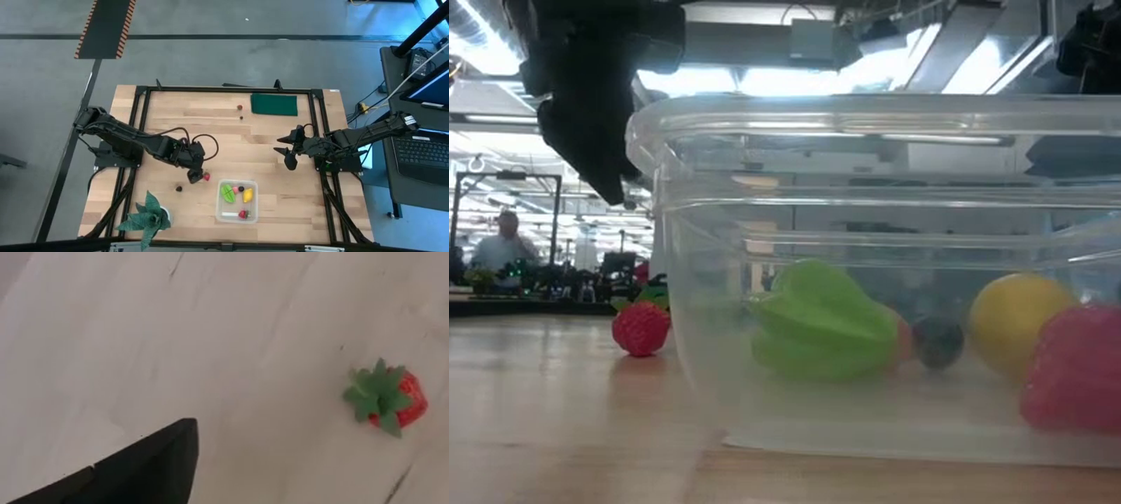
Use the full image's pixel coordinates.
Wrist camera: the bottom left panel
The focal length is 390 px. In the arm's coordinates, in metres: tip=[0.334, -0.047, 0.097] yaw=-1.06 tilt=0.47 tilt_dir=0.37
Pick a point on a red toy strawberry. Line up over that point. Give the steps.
Red toy strawberry: pixel (385, 398)
Going straight down, the gripper lands at: (287, 426)
Gap right in the picture ~ 0.050 m
Gap up in the picture ~ 0.014 m
Picture right, in the arm's axes = (cos(yaw), sin(yaw)) = (cos(-1.06), sin(-1.06)) = (0.489, -0.872)
Picture up, in the arm's axes = (-sin(yaw), cos(yaw)) = (0.872, 0.489)
Move = gap right * picture right + gap up * picture up = 0.050 * (0.489, -0.872) + 0.014 * (0.872, 0.489) = (0.037, -0.037) m
Target = tip + move = (0.334, -0.047) + (0.037, -0.037) = (0.371, -0.084) m
Distance to move = sqrt(0.037**2 + (-0.037)**2) = 0.052 m
Lined up to begin with (within 0.02 m)? 0.052 >= 0.02, so no
